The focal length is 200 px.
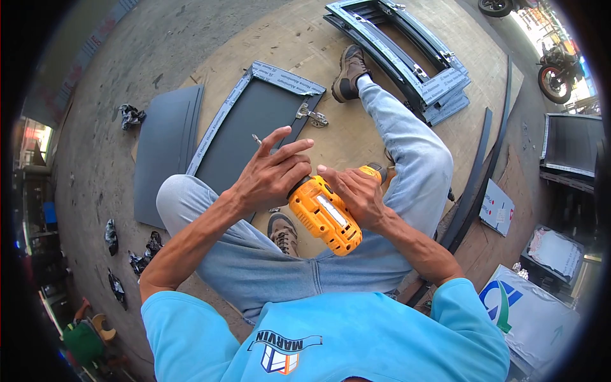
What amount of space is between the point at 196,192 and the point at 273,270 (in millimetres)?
201

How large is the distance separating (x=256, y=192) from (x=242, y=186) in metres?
0.028

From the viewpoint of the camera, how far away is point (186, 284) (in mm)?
680

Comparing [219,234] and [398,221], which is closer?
[219,234]

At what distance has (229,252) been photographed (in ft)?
1.012

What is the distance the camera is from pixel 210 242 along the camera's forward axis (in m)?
0.274

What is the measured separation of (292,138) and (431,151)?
453 mm

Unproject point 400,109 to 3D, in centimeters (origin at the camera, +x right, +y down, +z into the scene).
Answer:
(22.9, -20.3, 43.9)

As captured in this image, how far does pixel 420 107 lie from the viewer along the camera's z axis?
588 millimetres

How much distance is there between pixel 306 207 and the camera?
0.856 ft

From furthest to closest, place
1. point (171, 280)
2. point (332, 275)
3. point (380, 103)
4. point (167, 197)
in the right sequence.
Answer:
point (380, 103), point (332, 275), point (167, 197), point (171, 280)

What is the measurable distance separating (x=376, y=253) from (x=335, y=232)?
0.156 m

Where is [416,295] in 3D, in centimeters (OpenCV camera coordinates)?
(43.3, 44.3, 63.3)

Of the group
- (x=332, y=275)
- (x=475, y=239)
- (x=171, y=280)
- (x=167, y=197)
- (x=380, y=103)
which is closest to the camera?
(x=171, y=280)

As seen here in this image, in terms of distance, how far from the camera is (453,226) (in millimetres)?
642

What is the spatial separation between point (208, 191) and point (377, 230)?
1.042 feet

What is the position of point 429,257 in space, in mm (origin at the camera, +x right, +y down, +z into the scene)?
(218, 129, 298)

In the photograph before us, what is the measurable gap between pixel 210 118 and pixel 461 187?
3.499 ft

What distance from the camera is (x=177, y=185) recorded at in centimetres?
29.0

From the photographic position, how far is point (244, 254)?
1.052 ft

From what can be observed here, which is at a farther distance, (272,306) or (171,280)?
(272,306)

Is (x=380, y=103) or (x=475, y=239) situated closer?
(x=380, y=103)

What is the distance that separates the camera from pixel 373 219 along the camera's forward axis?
30.1 cm
